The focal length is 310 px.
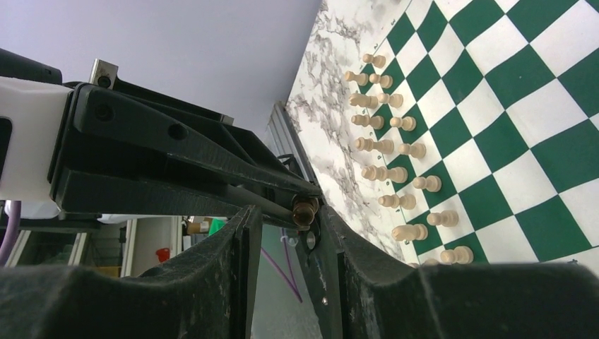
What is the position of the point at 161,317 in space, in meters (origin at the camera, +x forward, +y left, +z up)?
(0.050, 0.023, -0.024)

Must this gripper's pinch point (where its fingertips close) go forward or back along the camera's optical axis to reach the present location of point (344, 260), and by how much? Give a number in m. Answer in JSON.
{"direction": "back", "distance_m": 0.069}

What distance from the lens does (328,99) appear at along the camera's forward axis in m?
0.521

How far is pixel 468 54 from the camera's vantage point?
277mm

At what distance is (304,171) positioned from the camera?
23.30 inches

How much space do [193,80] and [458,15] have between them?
541 millimetres

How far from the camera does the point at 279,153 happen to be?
714 millimetres

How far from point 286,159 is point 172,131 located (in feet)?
1.660

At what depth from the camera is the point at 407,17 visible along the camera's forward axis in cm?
35.4

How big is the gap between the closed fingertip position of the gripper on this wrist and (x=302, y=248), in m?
0.438

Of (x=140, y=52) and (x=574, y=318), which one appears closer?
(x=574, y=318)

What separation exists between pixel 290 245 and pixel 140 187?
0.492 meters

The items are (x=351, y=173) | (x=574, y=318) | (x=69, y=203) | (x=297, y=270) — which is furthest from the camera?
(x=297, y=270)

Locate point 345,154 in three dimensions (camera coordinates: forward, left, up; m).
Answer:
(0.464, -0.066, 0.026)

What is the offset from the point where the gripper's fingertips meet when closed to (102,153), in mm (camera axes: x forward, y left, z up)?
(5, 96, 28)

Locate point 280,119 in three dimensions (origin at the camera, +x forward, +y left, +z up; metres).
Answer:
(0.721, 0.048, 0.123)

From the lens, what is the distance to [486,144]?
258 mm

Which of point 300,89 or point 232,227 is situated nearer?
point 232,227

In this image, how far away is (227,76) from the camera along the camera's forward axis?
68.1 cm

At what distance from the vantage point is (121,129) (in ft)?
0.476

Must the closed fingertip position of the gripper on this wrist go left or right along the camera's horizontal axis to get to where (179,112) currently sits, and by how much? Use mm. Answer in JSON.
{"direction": "left", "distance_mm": 63}

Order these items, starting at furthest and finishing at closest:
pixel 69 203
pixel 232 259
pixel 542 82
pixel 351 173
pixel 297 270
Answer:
pixel 297 270, pixel 351 173, pixel 542 82, pixel 69 203, pixel 232 259

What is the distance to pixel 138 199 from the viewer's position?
6.13 inches

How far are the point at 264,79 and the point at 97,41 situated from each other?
0.331 m

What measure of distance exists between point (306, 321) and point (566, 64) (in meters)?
0.502

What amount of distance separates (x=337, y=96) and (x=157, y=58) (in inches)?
15.14

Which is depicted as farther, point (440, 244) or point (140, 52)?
point (140, 52)
